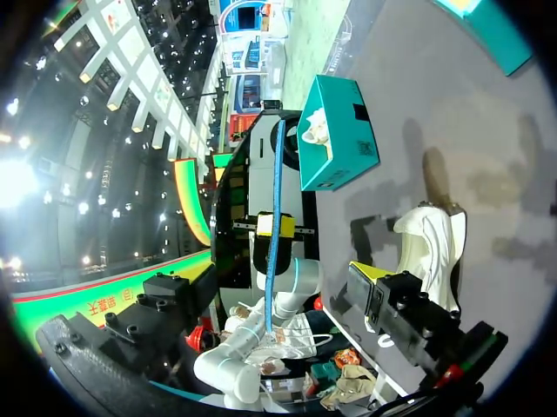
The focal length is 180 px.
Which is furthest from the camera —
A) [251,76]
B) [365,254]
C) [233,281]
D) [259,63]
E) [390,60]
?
[251,76]

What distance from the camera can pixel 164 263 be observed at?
5.597m

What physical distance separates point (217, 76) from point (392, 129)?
956.0 centimetres

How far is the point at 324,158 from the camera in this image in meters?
0.811

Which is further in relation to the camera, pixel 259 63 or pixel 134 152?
pixel 259 63

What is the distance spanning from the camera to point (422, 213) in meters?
0.208

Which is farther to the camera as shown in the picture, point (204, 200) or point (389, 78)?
point (204, 200)

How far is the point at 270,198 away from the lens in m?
2.751

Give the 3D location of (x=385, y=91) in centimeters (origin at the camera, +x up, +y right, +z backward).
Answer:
(27.3, 25.7, -35.3)

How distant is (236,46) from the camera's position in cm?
520.8

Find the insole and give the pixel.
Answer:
[274,218]

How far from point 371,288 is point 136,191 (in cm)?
681.6

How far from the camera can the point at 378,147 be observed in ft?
1.415

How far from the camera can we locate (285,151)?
9.577 ft

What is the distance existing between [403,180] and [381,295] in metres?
0.365

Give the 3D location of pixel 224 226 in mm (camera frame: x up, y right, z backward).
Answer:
(-406, -892, -2739)

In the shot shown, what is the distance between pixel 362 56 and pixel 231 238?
274.5 centimetres

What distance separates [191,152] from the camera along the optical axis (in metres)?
7.113
